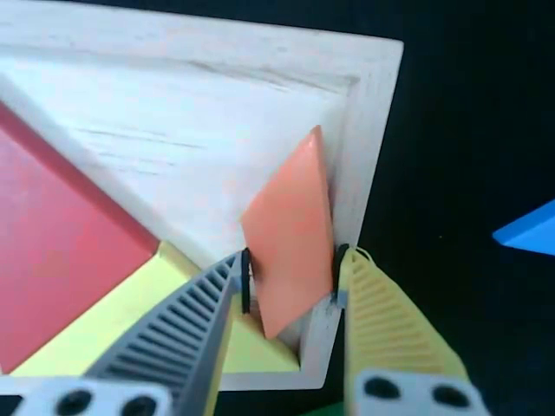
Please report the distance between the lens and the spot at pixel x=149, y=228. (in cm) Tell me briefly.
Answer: The depth is 13.5 cm.
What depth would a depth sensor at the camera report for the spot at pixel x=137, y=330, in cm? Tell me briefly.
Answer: It's roughly 9.0 cm from the lens.
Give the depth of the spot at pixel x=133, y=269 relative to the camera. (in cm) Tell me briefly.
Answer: It's roughly 13.2 cm from the lens.
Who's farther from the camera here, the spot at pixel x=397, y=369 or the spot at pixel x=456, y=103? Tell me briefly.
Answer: It's the spot at pixel x=456, y=103.
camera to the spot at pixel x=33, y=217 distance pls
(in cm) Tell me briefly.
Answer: It's about 12.2 cm away.
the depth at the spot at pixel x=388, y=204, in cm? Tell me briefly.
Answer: It's about 13.3 cm away.
